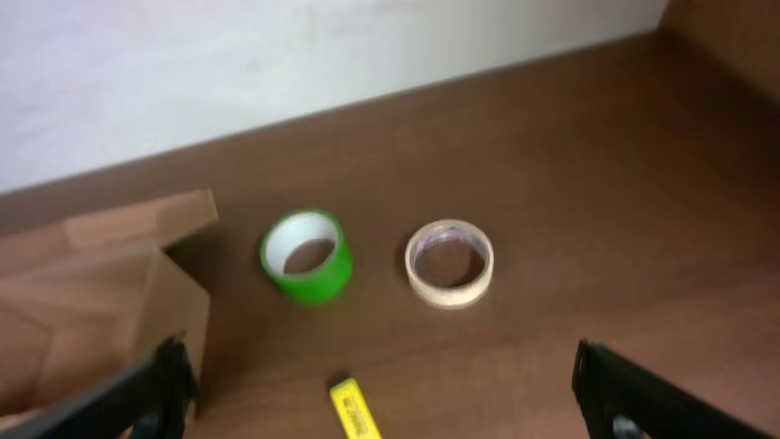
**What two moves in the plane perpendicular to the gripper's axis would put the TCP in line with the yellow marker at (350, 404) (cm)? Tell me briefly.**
Shift 3.3 centimetres left and 22.0 centimetres down.

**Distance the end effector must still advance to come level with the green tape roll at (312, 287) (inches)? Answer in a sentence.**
Along where the gripper points, the separation between its tips and the green tape roll at (312, 287) is 10.3 inches.

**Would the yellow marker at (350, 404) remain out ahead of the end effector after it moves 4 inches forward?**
Yes

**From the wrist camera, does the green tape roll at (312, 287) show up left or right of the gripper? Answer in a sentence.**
Measured against the claw, the green tape roll at (312, 287) lies left.

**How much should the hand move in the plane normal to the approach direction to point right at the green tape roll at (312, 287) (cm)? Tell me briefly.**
Shift 7.7 centimetres left and 15.8 centimetres down.

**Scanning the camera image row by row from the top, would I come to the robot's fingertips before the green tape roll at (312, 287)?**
No.

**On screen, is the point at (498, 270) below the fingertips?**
No.

